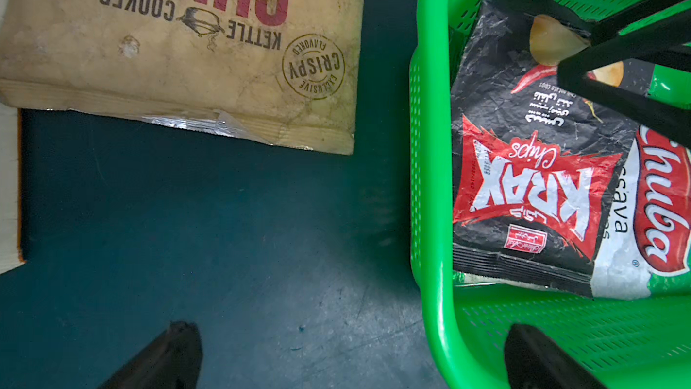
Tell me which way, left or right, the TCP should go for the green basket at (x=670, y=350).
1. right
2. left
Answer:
1.
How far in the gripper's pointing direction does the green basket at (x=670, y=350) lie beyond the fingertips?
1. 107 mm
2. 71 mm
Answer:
2.
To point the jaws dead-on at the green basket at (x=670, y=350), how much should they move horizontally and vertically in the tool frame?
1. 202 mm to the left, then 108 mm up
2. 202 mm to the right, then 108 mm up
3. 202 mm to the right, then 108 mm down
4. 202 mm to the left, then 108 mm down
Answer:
3.
